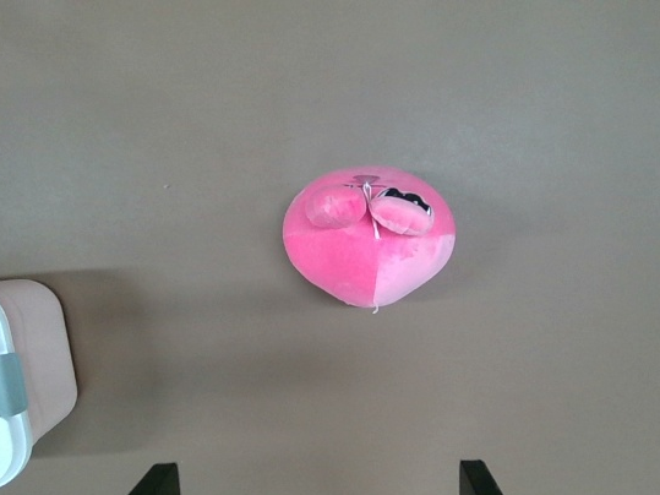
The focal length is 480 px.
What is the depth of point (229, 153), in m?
0.58
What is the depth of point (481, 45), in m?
0.55
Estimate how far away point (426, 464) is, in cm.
64.1
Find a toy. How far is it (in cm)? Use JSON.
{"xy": [371, 237], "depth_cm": 43.7}
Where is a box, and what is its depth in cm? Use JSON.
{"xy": [11, 381], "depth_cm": 49.1}
